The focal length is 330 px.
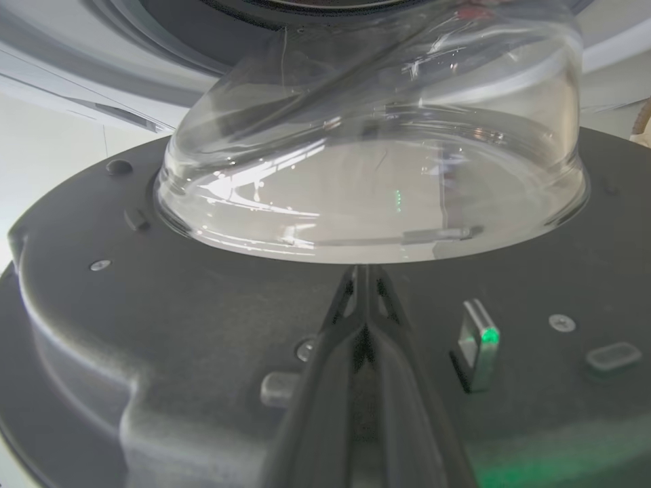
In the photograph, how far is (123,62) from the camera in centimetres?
31.3

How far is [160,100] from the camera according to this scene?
0.359 m

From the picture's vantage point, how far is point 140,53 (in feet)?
0.996

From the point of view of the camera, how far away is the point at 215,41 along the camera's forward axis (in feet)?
0.999
